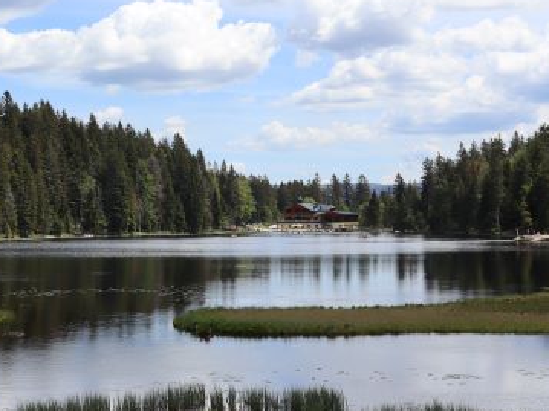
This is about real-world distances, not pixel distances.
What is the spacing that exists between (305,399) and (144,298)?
43.4 meters

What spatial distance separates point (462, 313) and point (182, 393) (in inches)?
1261

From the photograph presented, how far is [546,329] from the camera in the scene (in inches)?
2266

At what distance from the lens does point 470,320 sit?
2392 inches

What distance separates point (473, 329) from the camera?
57544 mm

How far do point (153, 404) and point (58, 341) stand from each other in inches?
734

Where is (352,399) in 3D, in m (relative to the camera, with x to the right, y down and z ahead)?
(2.80, 7.15, 36.75)

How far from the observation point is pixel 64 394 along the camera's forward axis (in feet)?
121

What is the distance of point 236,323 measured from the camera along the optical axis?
5815cm

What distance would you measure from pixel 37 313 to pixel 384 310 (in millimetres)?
23121

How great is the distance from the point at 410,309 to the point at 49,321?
2409 centimetres

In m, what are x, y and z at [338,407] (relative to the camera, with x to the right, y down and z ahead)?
(2.12, 6.89, 34.02)

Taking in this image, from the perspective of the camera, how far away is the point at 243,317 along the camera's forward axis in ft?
200

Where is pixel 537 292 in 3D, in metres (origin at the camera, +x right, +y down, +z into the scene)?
(20.32, 6.71, 78.57)

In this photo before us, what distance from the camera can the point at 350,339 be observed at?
54621 mm

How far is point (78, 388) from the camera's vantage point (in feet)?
126

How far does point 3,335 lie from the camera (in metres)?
53.7
